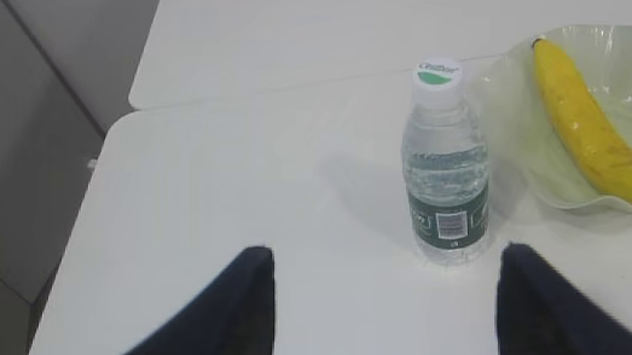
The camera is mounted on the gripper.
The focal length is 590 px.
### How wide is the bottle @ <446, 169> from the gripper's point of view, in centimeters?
Roughly 5.6 centimeters.

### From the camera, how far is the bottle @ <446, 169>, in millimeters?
380 millimeters or so.

